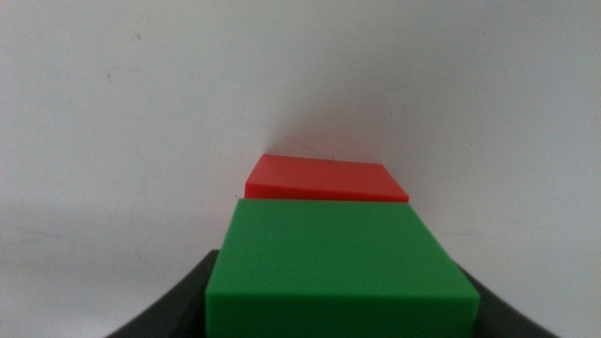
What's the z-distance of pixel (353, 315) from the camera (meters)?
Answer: Close to 0.079 meters.
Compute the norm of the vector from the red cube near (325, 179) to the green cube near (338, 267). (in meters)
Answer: It's about 0.056 meters.
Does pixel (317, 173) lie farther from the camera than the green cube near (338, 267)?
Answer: Yes.
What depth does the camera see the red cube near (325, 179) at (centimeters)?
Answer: Depth: 14.1 centimeters.
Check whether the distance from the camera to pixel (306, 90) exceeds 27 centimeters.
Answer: No.
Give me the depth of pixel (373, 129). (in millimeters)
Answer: The camera is 169 millimeters from pixel (373, 129).
